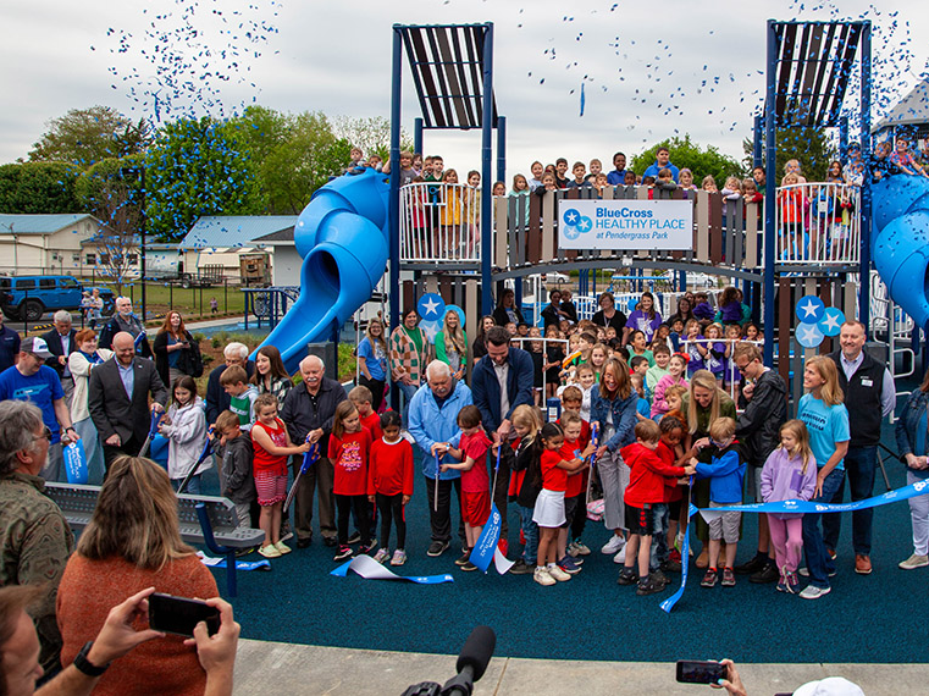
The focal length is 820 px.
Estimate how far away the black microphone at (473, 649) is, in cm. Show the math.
Opposite edges: (493, 630), (472, 679)
Physical span parallel to the image plane ≈ 13.9 cm
Span in the image = sqrt((493 - 472)^2 + (679 - 630)^2) = 53 px
Distance = focal length * physical span / span in the image = 820 * 13.9 / 53 = 215.1 cm
